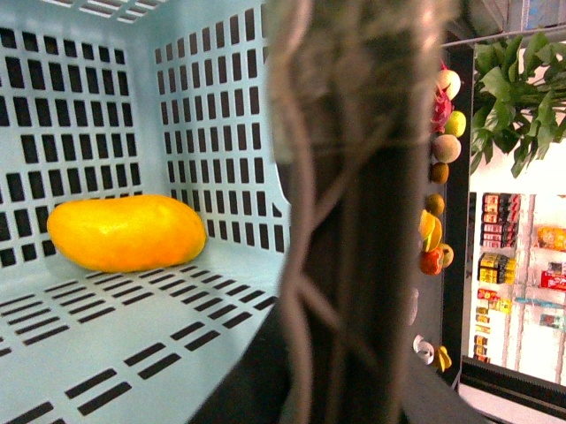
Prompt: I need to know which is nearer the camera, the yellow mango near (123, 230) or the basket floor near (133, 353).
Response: basket floor

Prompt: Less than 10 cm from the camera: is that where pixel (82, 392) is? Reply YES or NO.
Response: NO

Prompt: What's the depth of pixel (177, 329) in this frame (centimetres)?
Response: 22.1

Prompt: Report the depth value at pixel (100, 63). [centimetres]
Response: 29.2

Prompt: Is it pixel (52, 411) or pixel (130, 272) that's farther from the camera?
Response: pixel (130, 272)

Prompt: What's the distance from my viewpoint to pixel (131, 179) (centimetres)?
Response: 32.3

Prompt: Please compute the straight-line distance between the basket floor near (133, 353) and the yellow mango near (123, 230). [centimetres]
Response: 11.0

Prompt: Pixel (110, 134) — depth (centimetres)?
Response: 30.5

